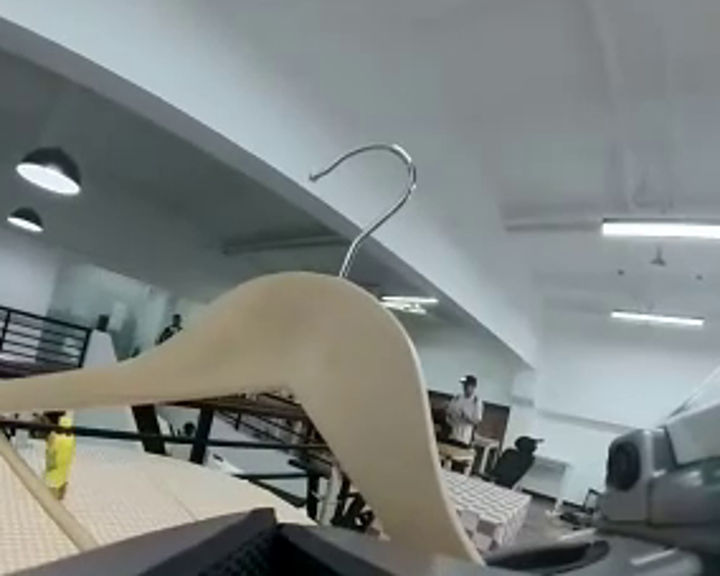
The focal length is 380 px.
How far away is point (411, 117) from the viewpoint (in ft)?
10.181

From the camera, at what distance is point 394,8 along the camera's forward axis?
2.344 m

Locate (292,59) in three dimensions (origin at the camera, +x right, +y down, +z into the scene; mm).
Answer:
(-345, -1344, 2071)

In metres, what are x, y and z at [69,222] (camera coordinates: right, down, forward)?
(-4.812, -1.251, 5.284)

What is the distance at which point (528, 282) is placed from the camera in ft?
20.096

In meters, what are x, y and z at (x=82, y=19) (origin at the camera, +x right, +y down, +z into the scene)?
(-1.027, -1.119, 1.114)

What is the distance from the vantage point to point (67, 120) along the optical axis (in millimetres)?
3809

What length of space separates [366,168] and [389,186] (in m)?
0.288

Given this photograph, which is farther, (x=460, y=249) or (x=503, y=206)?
(x=503, y=206)

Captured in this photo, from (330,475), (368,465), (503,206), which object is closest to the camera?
(368,465)

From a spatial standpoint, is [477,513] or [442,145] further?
[442,145]

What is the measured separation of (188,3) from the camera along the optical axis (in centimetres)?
151.7

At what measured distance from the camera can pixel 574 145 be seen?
133.48 inches

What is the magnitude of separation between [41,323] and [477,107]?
737.8 cm

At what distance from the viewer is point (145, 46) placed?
1344 mm

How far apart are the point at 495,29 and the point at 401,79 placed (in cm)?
75.4

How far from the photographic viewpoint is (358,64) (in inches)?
99.18

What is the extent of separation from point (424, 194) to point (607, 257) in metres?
3.468

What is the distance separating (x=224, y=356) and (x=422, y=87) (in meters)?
3.248

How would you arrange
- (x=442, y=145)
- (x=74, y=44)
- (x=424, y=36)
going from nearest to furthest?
(x=74, y=44) < (x=424, y=36) < (x=442, y=145)

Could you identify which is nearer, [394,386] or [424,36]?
[394,386]

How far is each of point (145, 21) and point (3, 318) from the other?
21.224 ft

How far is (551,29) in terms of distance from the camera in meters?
2.317
